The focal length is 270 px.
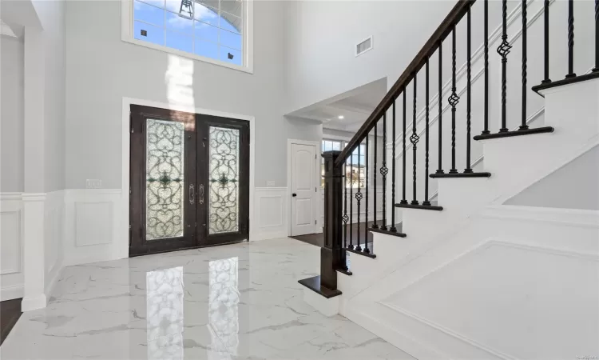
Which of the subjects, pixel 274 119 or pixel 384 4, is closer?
pixel 384 4

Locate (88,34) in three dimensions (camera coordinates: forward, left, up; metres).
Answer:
(3.74, 2.91, 2.01)

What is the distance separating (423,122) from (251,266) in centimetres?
279

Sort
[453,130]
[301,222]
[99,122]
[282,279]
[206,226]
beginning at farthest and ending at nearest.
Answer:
1. [301,222]
2. [206,226]
3. [99,122]
4. [282,279]
5. [453,130]

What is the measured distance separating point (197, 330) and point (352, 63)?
3729mm

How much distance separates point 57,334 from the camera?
2012 mm

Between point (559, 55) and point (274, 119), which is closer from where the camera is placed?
point (559, 55)

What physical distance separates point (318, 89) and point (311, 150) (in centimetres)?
158

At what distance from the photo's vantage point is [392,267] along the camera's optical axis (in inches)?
72.6

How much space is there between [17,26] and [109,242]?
2721mm

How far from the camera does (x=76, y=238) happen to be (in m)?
3.67

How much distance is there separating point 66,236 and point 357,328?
3.88m

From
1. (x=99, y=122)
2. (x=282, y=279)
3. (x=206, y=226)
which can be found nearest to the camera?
(x=282, y=279)

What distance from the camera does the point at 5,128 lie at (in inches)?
102

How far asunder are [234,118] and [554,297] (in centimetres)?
470

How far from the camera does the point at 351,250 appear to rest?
7.06ft

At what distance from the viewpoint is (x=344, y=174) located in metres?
2.38

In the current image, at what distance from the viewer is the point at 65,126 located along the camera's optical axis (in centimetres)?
358

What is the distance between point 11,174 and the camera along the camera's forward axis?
2600 mm

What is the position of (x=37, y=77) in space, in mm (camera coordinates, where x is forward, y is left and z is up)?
(2402, 2316, 909)

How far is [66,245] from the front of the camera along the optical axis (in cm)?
361

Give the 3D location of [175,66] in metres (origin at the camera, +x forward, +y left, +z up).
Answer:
(4.39, 2.01, 1.84)

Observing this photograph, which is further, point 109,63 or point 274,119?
point 274,119
